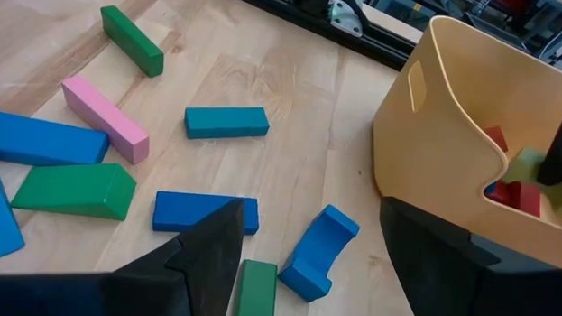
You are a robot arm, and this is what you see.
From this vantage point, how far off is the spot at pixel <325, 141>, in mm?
302 mm
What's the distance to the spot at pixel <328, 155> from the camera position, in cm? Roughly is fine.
29 cm
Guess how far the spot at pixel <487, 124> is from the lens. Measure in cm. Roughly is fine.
36 cm
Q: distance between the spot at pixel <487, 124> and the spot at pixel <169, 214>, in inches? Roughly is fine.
15 in
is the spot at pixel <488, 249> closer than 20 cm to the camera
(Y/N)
Y
